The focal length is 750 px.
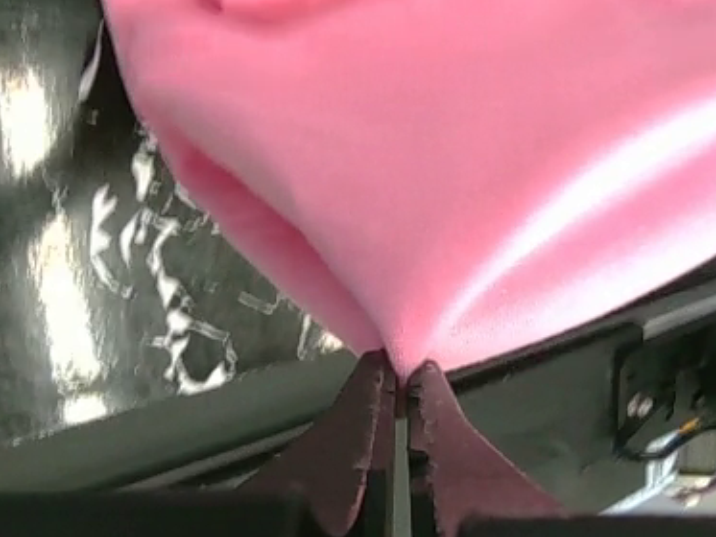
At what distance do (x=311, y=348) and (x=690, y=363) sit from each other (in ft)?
0.905

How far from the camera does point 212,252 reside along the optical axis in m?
0.297

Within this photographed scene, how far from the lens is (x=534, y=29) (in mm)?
263

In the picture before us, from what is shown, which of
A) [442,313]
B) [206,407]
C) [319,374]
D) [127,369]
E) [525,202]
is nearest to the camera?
[442,313]

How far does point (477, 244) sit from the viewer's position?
0.156 metres

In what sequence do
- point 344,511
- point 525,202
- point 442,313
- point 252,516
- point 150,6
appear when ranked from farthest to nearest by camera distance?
point 150,6 > point 525,202 > point 442,313 > point 344,511 > point 252,516

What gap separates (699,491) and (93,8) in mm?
496

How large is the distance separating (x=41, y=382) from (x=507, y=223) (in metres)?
0.190

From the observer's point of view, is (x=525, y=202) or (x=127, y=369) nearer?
(x=525, y=202)

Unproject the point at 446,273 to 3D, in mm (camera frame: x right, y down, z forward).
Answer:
(18, 1, 149)

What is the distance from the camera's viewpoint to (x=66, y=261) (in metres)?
0.270

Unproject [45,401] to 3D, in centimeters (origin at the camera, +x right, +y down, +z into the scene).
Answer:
(-11.2, 4.8, 27.5)

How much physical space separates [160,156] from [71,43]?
4.7 cm

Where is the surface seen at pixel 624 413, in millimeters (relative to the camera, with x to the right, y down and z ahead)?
(164, 89, 448)

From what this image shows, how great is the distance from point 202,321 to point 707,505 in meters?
0.427

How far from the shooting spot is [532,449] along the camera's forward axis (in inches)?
16.48

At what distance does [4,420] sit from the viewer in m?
0.269

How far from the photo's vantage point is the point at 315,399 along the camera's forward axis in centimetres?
33.8

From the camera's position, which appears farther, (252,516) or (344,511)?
(344,511)

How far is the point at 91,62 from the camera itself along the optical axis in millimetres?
262

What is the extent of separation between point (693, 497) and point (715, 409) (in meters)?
0.090

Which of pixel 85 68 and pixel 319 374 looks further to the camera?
pixel 319 374

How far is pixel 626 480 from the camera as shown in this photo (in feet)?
1.553
